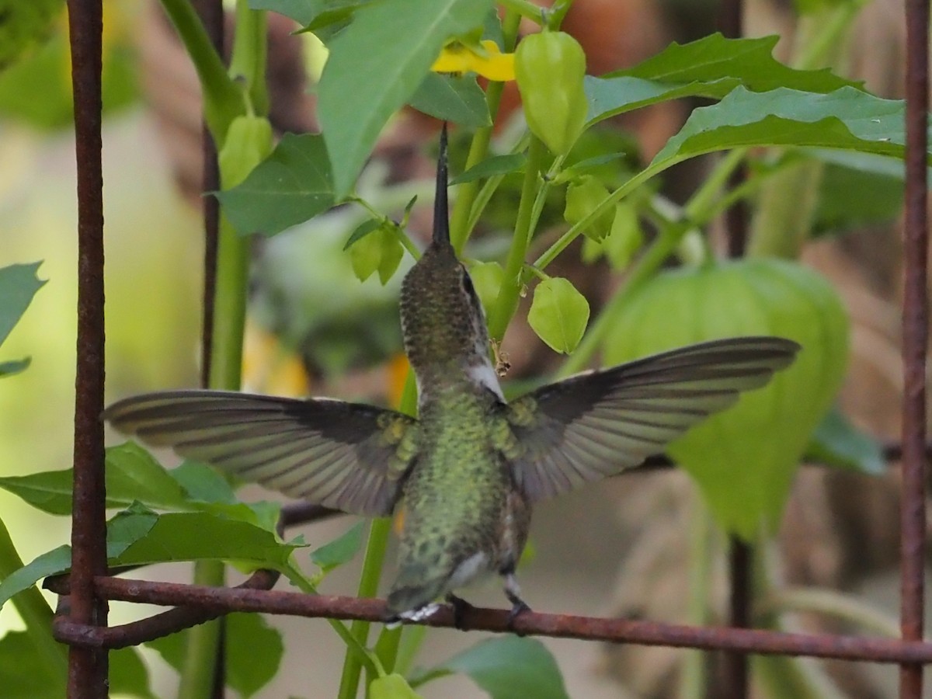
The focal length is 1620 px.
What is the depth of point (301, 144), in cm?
23.4
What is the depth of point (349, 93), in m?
0.177
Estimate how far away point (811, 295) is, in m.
0.324
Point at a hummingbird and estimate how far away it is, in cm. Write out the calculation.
Location: (453, 432)
Edges: (117, 428), (793, 358)
Size in pixels = sqrt((793 - 117)^2 + (428 - 358)^2) = 680 px
Physical size: about 10.3 cm
Distance from the camera = focal length * physical size / size in pixels = 1620 * 10.3 / 680 = 24.5 cm
